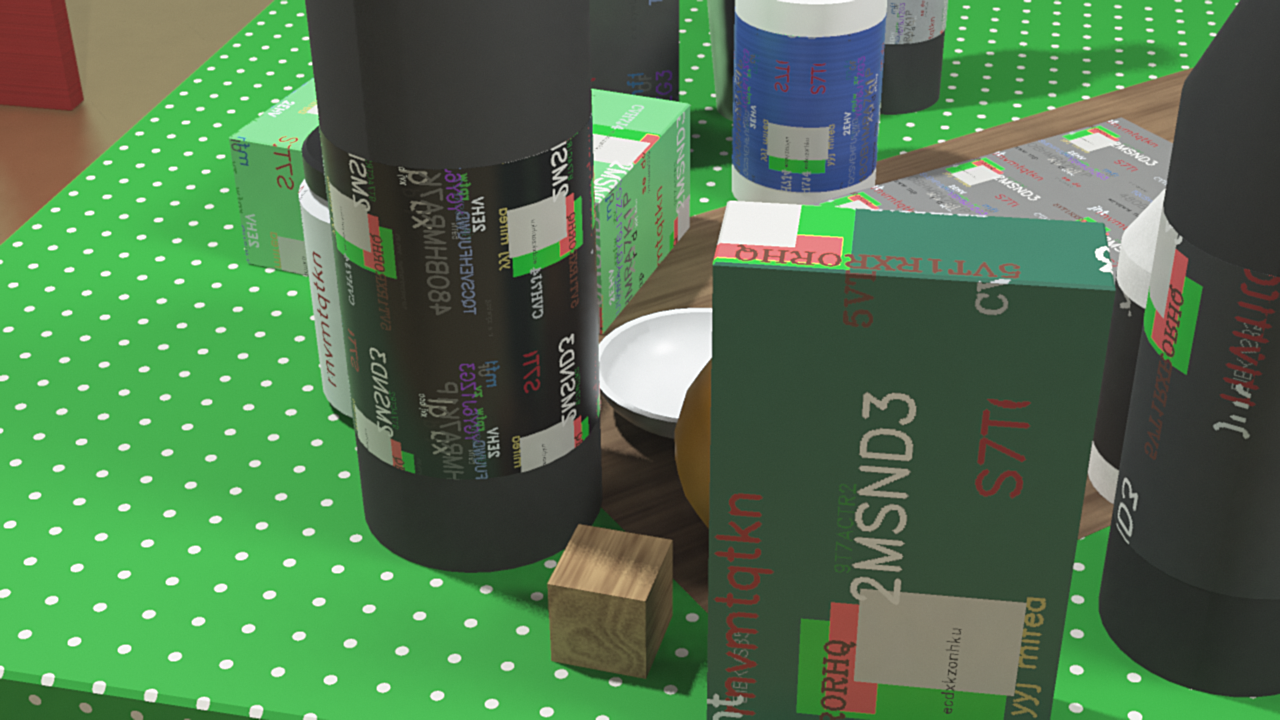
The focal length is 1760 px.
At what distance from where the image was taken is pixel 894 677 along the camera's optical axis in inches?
20.32

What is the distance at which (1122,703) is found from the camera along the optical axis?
1.816 feet

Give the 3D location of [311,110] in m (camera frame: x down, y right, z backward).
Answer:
(-0.113, -0.148, -0.793)

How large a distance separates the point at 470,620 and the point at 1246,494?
0.251 metres

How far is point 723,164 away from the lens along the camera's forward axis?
889mm

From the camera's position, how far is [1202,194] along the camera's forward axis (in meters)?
0.487

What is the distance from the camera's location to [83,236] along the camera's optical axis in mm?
829

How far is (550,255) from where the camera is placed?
0.560 m

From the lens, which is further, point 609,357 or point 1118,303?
point 609,357

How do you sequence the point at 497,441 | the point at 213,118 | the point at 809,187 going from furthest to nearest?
the point at 213,118
the point at 809,187
the point at 497,441

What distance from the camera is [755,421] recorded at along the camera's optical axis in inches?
18.74

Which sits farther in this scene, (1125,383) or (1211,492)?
(1125,383)

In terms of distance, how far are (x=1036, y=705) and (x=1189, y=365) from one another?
109 millimetres

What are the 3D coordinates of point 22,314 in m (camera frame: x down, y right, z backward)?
(-0.020, -0.270, -0.768)

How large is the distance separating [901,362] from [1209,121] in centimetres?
11.0

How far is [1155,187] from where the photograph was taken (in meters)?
0.816

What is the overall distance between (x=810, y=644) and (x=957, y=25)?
2.032 ft
